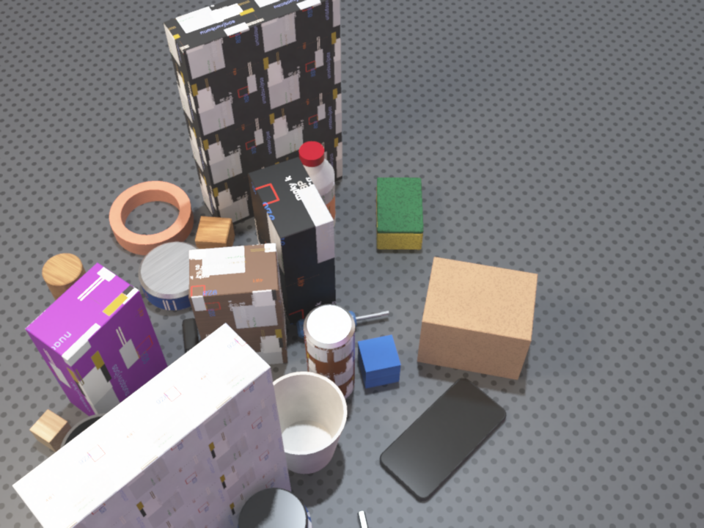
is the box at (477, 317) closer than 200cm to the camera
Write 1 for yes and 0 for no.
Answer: 1
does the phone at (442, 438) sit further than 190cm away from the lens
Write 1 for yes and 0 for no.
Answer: 0
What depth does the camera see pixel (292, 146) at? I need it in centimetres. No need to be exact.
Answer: About 105cm.
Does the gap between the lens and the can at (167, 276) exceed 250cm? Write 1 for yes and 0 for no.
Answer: 0
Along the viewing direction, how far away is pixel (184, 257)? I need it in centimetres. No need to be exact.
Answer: About 104cm.
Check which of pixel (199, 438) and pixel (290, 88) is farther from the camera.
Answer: Pixel (290, 88).
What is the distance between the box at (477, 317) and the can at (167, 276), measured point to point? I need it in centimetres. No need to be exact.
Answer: About 38cm.
